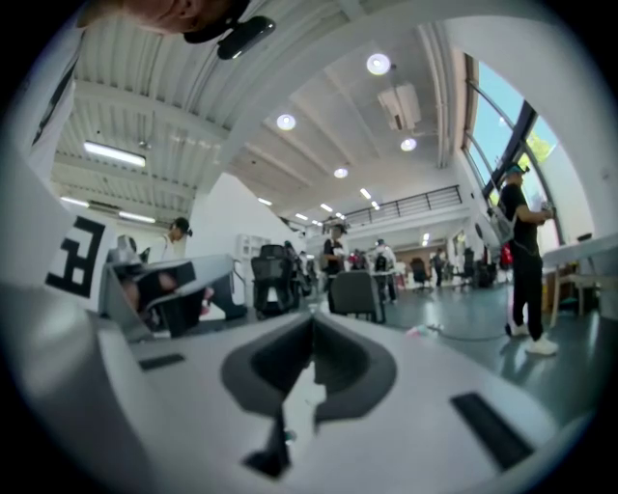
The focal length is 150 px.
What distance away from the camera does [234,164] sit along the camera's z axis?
6.124 m

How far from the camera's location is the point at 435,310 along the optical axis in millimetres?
2061

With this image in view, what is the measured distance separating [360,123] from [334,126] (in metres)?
0.996

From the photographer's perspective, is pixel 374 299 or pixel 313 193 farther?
pixel 313 193

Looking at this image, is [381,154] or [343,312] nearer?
[343,312]

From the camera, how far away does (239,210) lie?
12.814 ft

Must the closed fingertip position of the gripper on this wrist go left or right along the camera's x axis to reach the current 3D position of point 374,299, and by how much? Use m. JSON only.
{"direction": "right", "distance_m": 0.563}

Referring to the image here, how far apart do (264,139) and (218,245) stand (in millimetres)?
4782

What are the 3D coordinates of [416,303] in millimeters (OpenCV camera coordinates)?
(2430, 1452, 2839)

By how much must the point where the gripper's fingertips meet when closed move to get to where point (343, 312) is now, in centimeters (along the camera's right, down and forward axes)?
(29.4, 62.2, 118.8)

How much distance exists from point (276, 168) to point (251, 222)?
4069 millimetres

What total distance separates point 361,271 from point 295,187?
8.478m

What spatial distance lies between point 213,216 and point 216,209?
0.215 metres

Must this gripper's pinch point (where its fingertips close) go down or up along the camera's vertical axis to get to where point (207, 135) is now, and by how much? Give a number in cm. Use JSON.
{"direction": "up", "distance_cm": 139.3}

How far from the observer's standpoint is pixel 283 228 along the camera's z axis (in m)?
5.625

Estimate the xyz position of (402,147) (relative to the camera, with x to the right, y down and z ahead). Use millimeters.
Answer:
(3256, -3480, 4267)

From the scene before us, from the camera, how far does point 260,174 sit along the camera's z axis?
7.141 metres

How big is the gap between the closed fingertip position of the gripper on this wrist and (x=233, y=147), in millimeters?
2182

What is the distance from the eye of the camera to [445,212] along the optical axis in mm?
4321

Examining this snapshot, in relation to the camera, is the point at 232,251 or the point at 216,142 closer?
the point at 216,142

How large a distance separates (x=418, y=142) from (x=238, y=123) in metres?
6.529

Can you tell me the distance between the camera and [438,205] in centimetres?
459.5

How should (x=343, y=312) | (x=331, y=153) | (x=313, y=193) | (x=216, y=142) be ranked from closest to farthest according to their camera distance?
(x=343, y=312)
(x=216, y=142)
(x=331, y=153)
(x=313, y=193)

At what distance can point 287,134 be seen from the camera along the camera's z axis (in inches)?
195.82

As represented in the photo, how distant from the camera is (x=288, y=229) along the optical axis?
234.22 inches

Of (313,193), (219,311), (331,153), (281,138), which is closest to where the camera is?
(219,311)

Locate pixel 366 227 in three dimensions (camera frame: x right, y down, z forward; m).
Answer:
(2.422, -0.669, 6.366)
